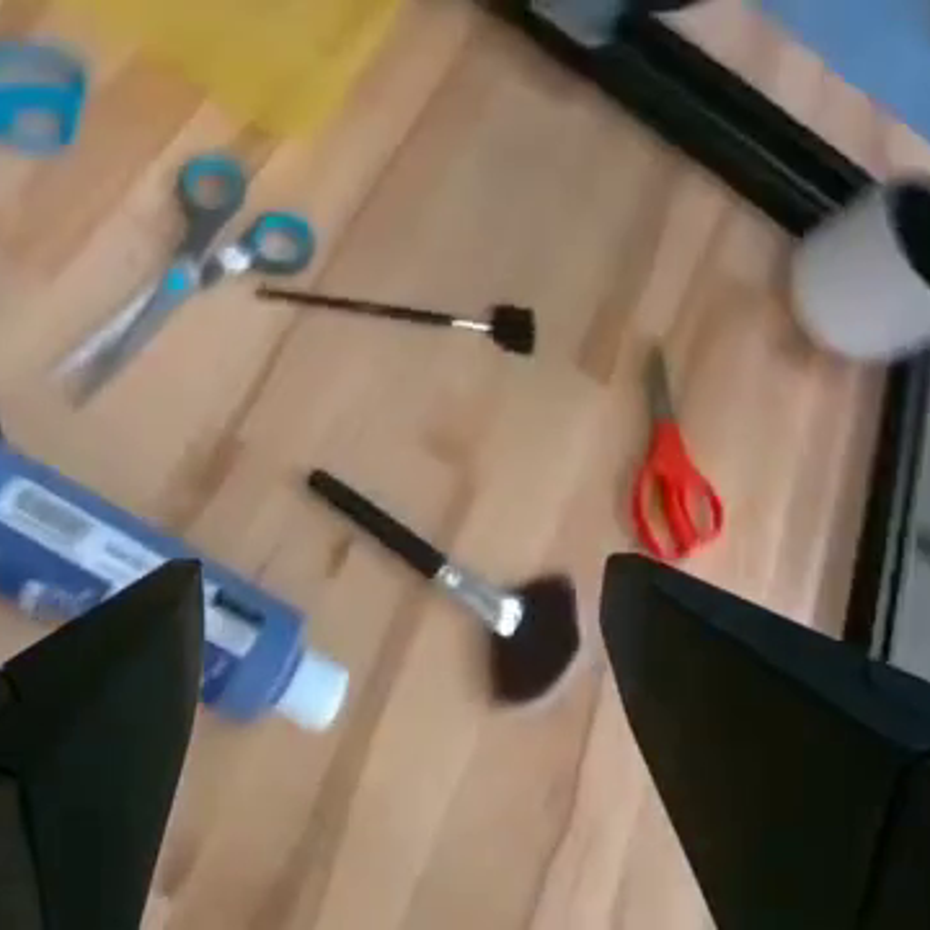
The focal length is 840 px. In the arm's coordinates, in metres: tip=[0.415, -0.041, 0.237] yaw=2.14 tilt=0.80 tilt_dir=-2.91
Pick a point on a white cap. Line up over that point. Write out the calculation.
White cap: pixel (311, 698)
Going straight down, the gripper lands at: (163, 733)
Offset right in the picture ≈ 0.052 m
Offset up in the picture ≈ 0.012 m
Picture right, in the arm's axes = (cos(yaw), sin(yaw)) = (cos(2.14), sin(2.14)) = (-0.539, 0.842)
Picture up, in the arm's axes = (-sin(yaw), cos(yaw)) = (-0.842, -0.539)
Move = offset right × picture right + offset up × picture up = 0.052 × (-0.539, 0.842) + 0.012 × (-0.842, -0.539) = (-0.038, 0.037) m
New position = tip + move = (0.415, -0.041) + (-0.038, 0.037) = (0.377, -0.004) m
Distance to move = √((-0.038)² + 0.037²) = 0.053 m
Already lined up (within 0.02 m)? 0.053 ≥ 0.02, so no
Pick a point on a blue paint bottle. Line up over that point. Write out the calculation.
Blue paint bottle: pixel (24, 530)
Going straight down, the gripper lands at: (163, 733)
Offset right in the picture ≈ -0.059 m
Offset up in the picture ≈ 0.062 m
Picture right, in the arm's axes = (cos(yaw), sin(yaw)) = (cos(2.14), sin(2.14)) = (-0.539, 0.842)
Picture up, in the arm's axes = (-sin(yaw), cos(yaw)) = (-0.842, -0.539)
Move = offset right × picture right + offset up × picture up = -0.059 × (-0.539, 0.842) + 0.062 × (-0.842, -0.539) = (-0.020, -0.083) m
New position = tip + move = (0.415, -0.041) + (-0.020, -0.083) = (0.395, -0.124) m
Distance to move = √((-0.020)² + (-0.083)²) = 0.085 m
Already lined up (within 0.02 m)? 0.085 ≥ 0.02, so no
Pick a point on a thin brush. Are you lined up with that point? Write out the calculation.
Thin brush: pixel (512, 326)
Going straight down, the gripper lands at: (163, 733)
Offset right in the picture ≈ 0.166 m
Offset up in the picture ≈ 0.212 m
Picture right, in the arm's axes = (cos(yaw), sin(yaw)) = (cos(2.14), sin(2.14)) = (-0.539, 0.842)
Picture up, in the arm's axes = (-sin(yaw), cos(yaw)) = (-0.842, -0.539)
Move = offset right × picture right + offset up × picture up = 0.166 × (-0.539, 0.842) + 0.212 × (-0.842, -0.539) = (-0.268, 0.026) m
New position = tip + move = (0.415, -0.041) + (-0.268, 0.026) = (0.147, -0.015) m
Distance to move = √((-0.268)² + 0.026²) = 0.269 m
Lined up (within 0.02 m)? 0.269 ≥ 0.02, so no
